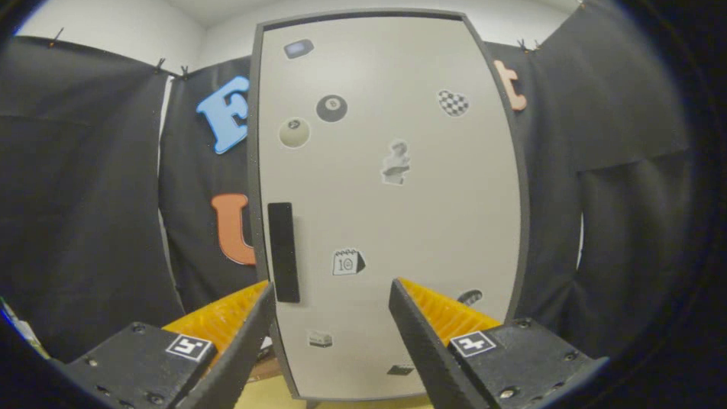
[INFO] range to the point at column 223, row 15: 1.231 metres
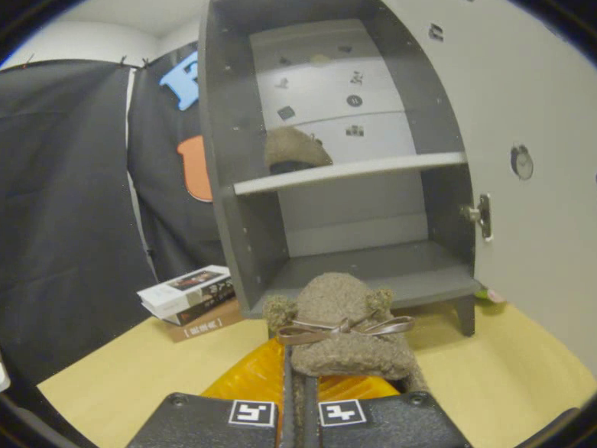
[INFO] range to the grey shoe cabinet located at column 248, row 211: 0.445 metres
